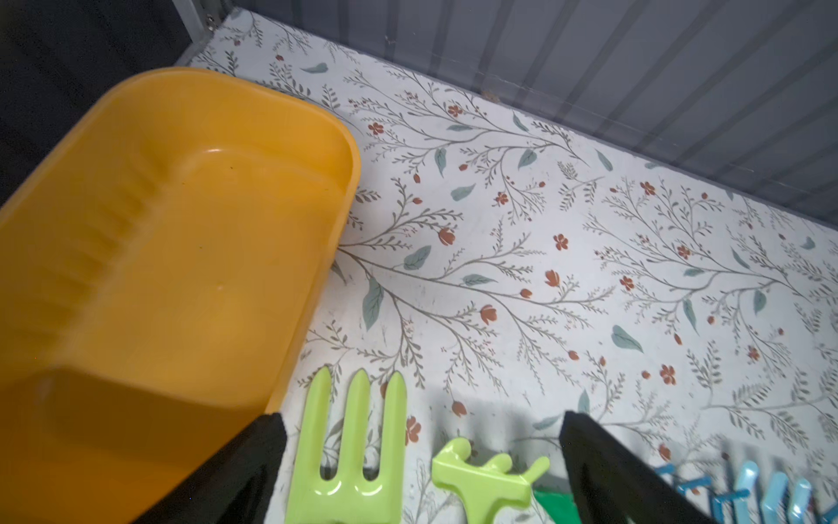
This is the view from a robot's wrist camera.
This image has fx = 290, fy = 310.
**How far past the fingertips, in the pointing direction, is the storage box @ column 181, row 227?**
Roughly 6.0 in ahead of the tips.

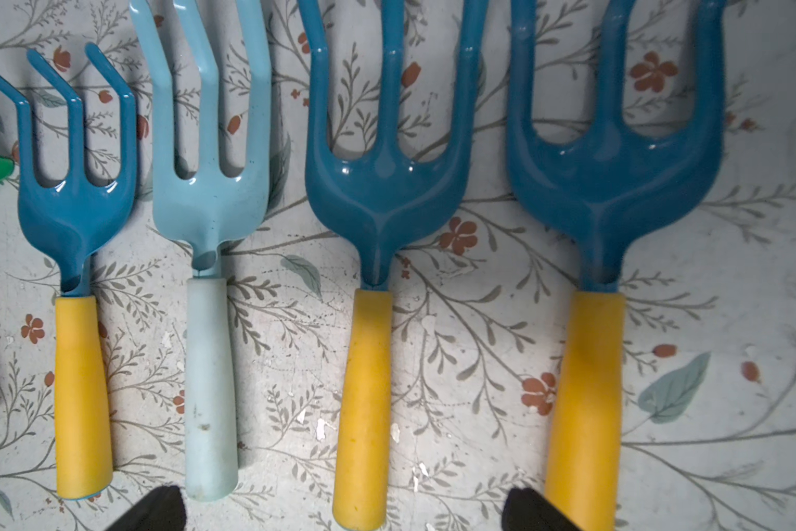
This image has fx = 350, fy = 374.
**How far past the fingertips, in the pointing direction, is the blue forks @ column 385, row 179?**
Roughly 4.0 in ahead of the tips.

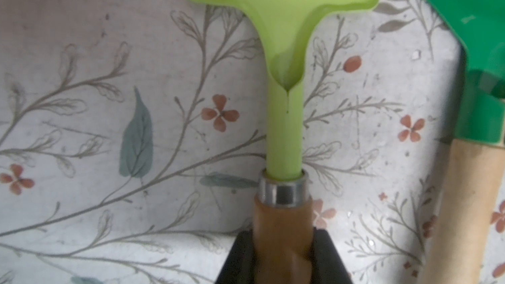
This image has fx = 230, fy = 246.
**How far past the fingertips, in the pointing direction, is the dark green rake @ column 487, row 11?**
Roughly 1.3 in ahead of the tips.

